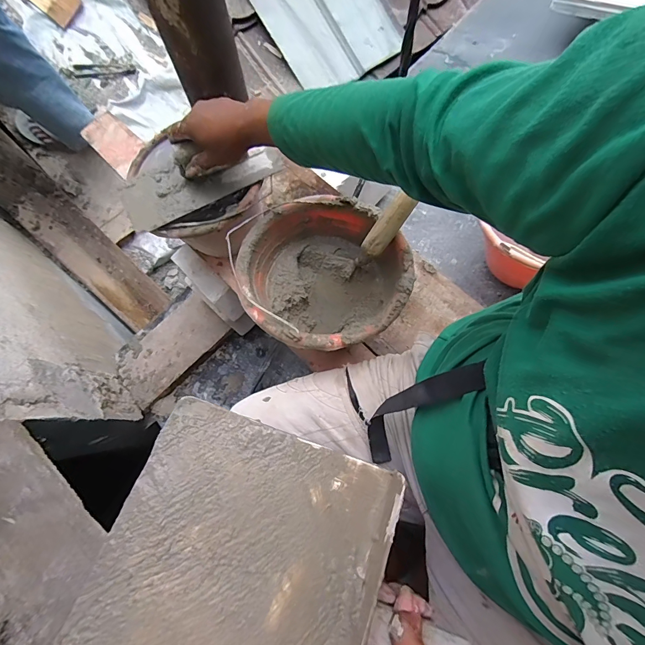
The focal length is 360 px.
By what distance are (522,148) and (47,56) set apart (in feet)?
6.373

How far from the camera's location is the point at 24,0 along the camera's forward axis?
1.413 metres

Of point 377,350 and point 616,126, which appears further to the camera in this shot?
point 377,350

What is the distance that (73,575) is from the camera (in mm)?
415

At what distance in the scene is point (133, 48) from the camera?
1.481m

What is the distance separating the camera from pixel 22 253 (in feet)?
3.836

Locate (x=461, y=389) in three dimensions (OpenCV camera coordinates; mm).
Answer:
(129, 62, 332)

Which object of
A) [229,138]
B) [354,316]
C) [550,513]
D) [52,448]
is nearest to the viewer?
[550,513]

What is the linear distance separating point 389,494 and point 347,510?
1.71 inches

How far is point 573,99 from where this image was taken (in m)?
0.193

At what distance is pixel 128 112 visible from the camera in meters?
1.495

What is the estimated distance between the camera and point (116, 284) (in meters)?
1.414

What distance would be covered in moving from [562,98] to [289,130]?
0.299m

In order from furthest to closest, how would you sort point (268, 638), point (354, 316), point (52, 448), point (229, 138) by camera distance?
point (52, 448)
point (354, 316)
point (229, 138)
point (268, 638)

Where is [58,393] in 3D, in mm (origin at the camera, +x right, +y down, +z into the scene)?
(-514, 139, 711)

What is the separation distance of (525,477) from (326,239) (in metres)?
0.489

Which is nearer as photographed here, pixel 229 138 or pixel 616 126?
pixel 616 126

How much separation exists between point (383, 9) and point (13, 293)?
5.945 feet

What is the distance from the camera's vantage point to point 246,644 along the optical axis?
29.2cm

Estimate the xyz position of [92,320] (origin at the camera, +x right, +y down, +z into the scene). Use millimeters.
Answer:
(-752, -4, 1197)

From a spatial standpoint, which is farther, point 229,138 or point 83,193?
point 83,193

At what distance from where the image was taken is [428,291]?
2.227 feet

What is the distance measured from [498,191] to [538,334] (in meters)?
0.098
